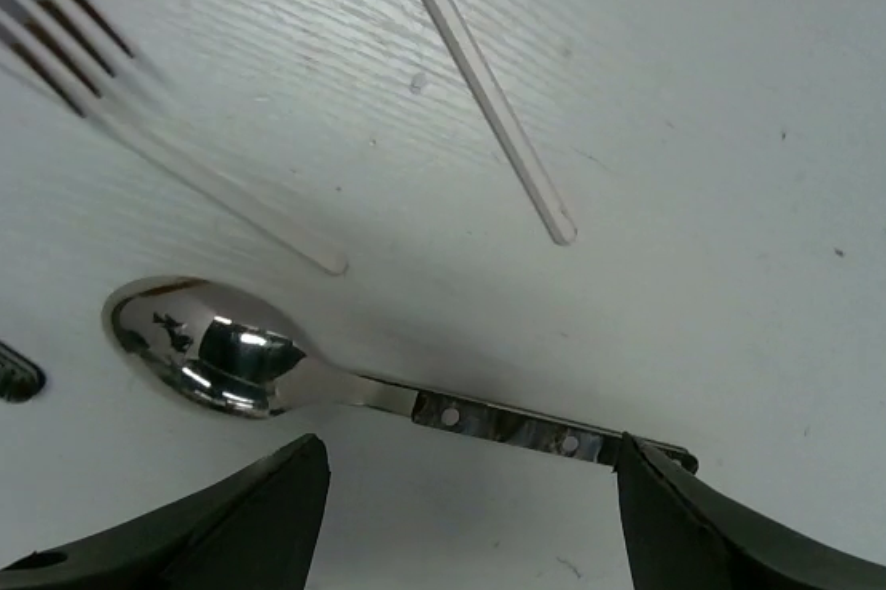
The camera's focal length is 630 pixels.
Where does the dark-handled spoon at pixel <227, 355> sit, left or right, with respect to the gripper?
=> Left
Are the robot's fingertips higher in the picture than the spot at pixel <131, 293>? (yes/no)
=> No
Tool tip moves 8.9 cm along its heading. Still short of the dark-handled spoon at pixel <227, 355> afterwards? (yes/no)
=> No
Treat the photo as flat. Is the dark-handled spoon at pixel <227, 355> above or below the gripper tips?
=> Above
